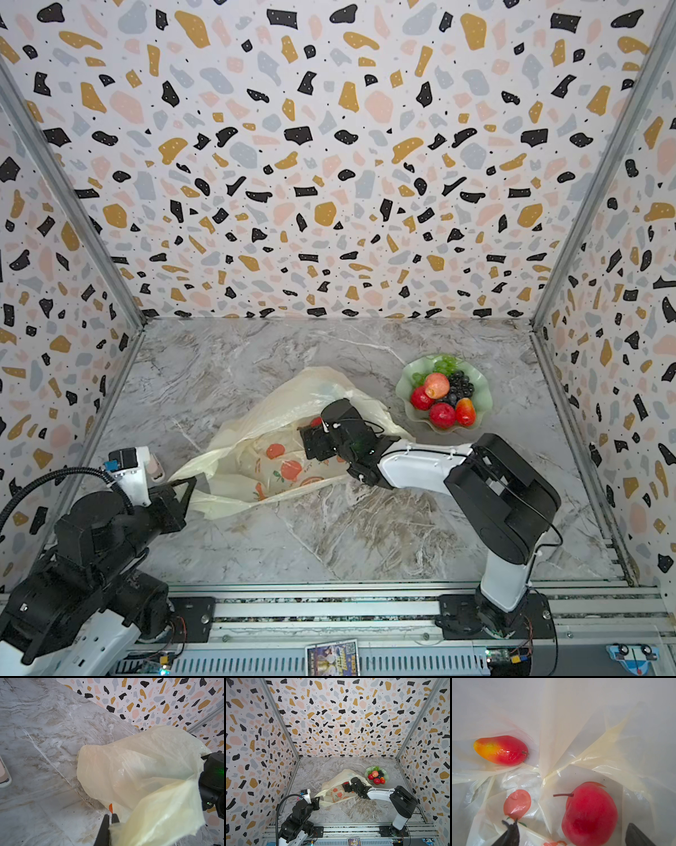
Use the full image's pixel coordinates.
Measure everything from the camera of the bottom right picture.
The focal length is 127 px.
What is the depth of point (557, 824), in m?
0.169
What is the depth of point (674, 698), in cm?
23.5
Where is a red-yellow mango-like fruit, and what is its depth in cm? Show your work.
Location: (501, 750)
Endpoints: (499, 736), (502, 765)
Size in pixels = sqrt((502 - 499)^2 + (765 - 736)^2) = 29 px
Physical size: about 4.1 cm
Distance from the camera = focal length * physical size / size in pixels = 127 * 4.1 / 29 = 18.0 cm
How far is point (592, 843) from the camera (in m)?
0.141
